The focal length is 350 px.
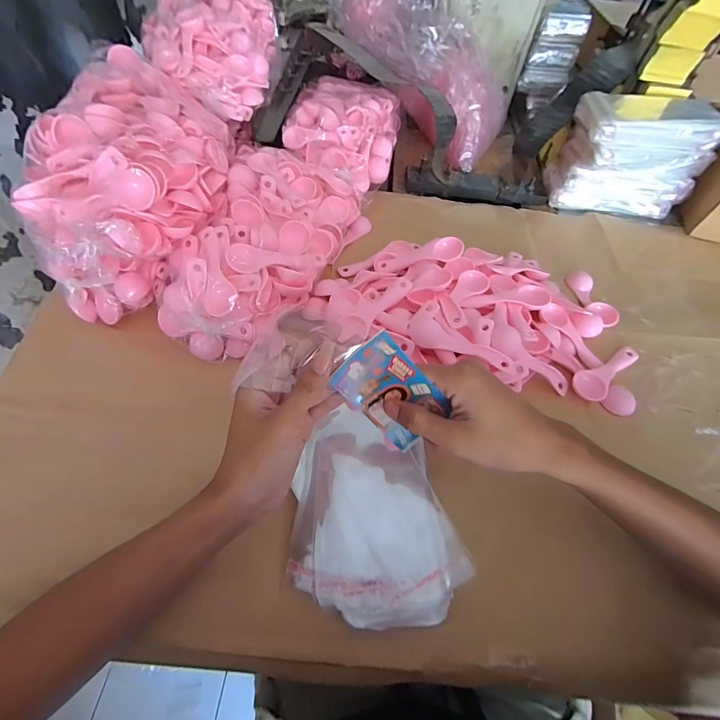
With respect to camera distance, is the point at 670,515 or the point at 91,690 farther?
the point at 91,690

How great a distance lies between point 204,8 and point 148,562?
70.6 centimetres

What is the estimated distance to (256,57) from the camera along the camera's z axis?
51.2 centimetres

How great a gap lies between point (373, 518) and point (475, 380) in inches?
5.77

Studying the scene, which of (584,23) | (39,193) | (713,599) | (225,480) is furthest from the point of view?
(584,23)

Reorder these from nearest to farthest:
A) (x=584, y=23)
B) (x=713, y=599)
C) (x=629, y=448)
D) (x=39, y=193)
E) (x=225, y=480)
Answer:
1. (x=225, y=480)
2. (x=713, y=599)
3. (x=39, y=193)
4. (x=629, y=448)
5. (x=584, y=23)

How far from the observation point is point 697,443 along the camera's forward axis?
1.203 feet

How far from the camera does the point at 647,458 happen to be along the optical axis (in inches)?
14.42

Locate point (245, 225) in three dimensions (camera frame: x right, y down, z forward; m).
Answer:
(-0.132, -0.154, 0.399)

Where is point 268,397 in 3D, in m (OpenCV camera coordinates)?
(-0.067, 0.027, 0.254)

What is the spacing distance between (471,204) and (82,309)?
56.3cm

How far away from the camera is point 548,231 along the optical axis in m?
0.55

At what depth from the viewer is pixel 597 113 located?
0.49 m

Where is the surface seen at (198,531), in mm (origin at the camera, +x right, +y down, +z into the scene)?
(-111, 117, 237)

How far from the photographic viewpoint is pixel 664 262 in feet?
1.76

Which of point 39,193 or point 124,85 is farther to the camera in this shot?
point 124,85

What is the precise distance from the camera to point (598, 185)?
555mm

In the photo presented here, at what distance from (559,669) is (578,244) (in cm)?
53.7

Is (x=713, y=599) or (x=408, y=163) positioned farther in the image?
(x=408, y=163)

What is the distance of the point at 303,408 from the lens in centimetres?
24.7

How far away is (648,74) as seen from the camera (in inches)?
20.56

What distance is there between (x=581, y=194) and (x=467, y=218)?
187 millimetres

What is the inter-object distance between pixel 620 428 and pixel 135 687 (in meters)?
1.30
